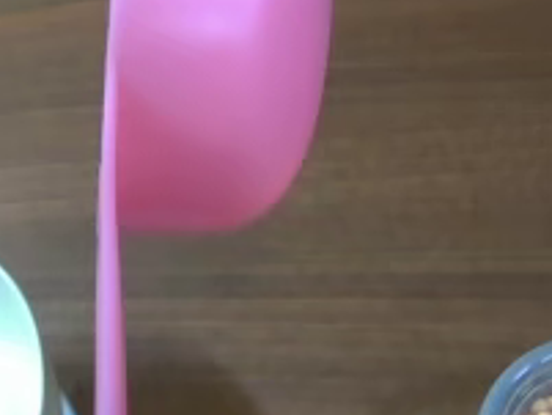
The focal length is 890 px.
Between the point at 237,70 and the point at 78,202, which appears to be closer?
the point at 237,70

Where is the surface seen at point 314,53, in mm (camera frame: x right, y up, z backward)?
(5, 23, -137)

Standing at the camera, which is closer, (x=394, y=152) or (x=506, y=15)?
(x=394, y=152)

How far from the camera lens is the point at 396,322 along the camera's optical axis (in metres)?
0.420

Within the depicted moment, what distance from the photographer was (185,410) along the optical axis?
414 millimetres

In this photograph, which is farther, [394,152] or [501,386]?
[394,152]

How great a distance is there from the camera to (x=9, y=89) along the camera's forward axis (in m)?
0.556

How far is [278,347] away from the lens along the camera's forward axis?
0.423 meters

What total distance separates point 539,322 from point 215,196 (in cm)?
30.0

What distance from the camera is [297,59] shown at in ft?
0.440

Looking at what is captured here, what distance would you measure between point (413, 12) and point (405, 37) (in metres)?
0.020

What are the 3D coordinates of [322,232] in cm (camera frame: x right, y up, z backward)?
(2.1, -1.2, -45.4)

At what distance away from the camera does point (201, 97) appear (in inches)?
5.03

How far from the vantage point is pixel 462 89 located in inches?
19.07

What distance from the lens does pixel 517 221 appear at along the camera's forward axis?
1.435ft

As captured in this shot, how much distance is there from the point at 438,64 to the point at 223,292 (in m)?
0.171

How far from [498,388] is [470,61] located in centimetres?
22.2

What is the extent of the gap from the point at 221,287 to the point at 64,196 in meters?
0.115

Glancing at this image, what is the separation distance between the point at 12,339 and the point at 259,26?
0.296m

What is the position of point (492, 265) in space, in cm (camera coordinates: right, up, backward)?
(9.5, -2.5, -42.7)

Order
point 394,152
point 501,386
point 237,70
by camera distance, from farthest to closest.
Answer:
1. point 394,152
2. point 501,386
3. point 237,70

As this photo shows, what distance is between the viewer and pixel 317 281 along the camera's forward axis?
439mm

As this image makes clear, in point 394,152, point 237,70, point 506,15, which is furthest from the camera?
point 506,15
